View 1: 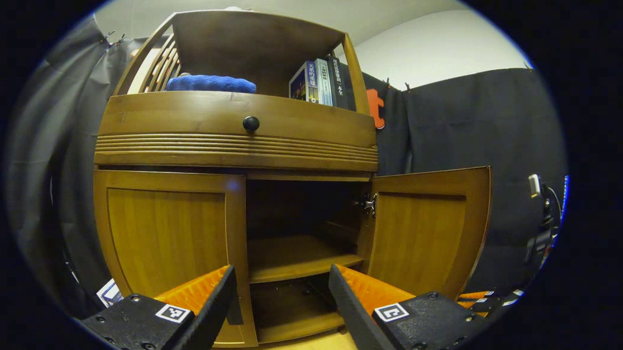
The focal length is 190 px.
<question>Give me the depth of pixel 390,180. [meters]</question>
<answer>About 0.329 meters</answer>
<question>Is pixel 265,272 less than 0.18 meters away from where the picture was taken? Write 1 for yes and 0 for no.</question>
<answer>0</answer>
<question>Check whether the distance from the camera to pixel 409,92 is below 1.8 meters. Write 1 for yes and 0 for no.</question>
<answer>1</answer>
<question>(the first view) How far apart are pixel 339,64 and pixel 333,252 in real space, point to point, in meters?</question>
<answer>About 0.607 meters</answer>
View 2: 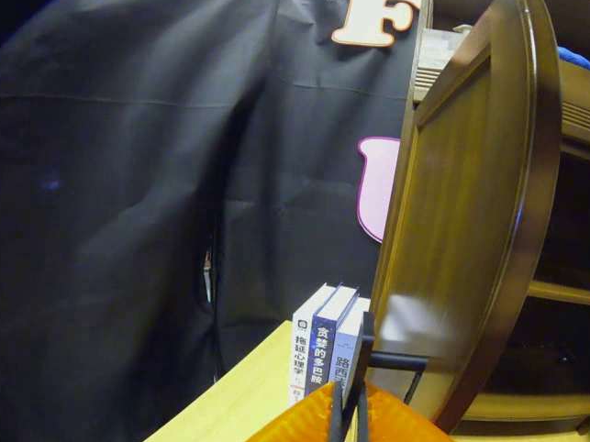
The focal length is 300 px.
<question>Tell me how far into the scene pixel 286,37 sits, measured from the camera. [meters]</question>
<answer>About 0.675 meters</answer>
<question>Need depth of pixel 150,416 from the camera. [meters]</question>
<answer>About 0.495 meters</answer>
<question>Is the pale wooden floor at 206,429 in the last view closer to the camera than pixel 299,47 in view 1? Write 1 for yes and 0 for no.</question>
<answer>1</answer>
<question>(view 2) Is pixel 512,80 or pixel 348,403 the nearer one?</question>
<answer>Pixel 512,80</answer>
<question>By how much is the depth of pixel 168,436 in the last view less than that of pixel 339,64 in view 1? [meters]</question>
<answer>0.160 meters</answer>
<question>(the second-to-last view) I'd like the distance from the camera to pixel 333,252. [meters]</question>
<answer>About 0.440 meters</answer>
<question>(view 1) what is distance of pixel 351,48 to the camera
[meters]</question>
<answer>About 0.441 meters</answer>
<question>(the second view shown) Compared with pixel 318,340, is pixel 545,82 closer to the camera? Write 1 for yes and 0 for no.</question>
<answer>1</answer>
